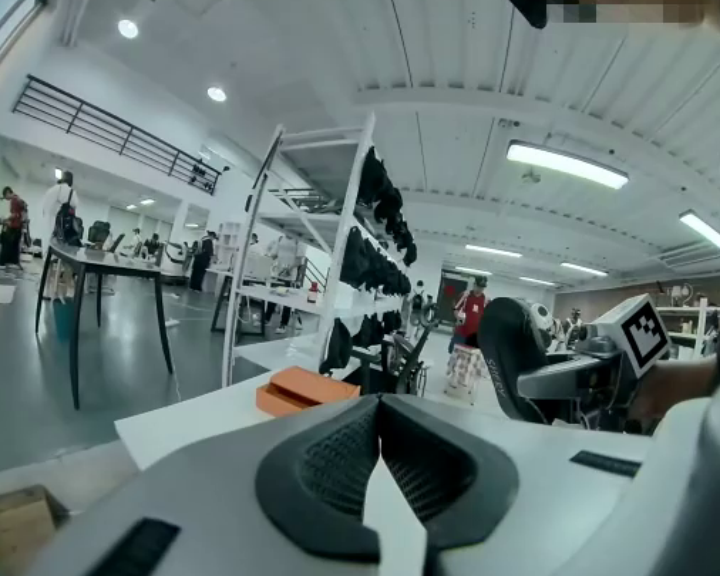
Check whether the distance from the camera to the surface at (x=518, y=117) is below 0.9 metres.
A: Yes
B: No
B

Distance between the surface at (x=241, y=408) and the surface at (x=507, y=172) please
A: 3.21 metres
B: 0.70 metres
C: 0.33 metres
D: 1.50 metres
A

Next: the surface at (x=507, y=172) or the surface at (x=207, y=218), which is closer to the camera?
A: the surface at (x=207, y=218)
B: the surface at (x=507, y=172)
B

